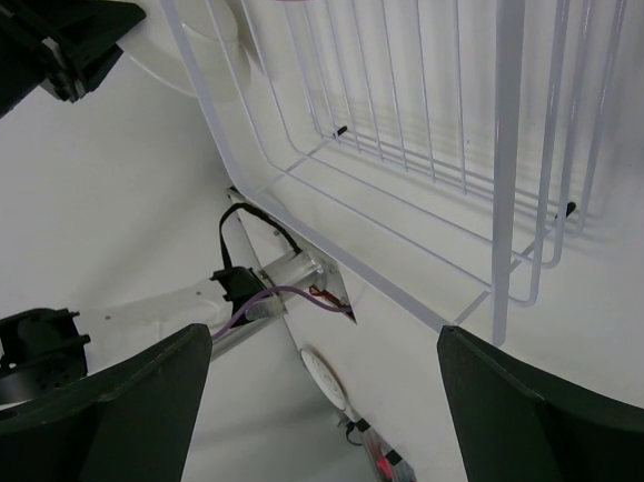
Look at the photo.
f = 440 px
Question: Is the rack @ [370, 116] located on the left relative to the gripper in this image? True or false?
Answer: False

Question: What forward distance along the tool axis separates the fingertips from the rack @ [370, 116] in cm?
Answer: 27.6

